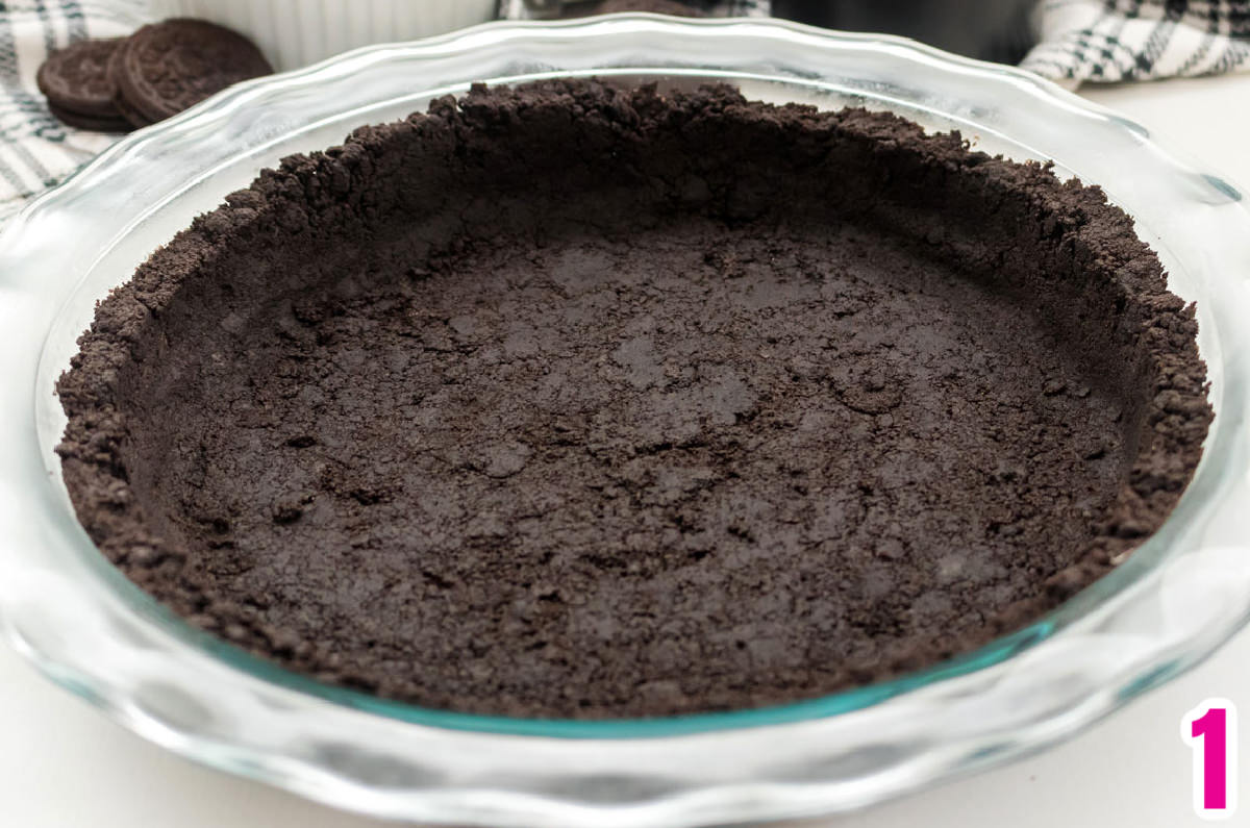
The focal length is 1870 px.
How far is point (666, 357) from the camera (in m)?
0.384
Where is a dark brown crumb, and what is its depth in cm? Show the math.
Position in the image: (636, 405)
Endpoints: (68, 431), (1205, 379)
Apparent size = sqrt((1205 - 68)**2 + (431 - 379)**2) = 1138 px
True size ~ 22.5 cm
Depth = focal length * true size / apparent size = 1870 * 22.5 / 1138 = 37.0 cm
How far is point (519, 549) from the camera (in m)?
0.345
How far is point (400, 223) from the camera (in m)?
0.407
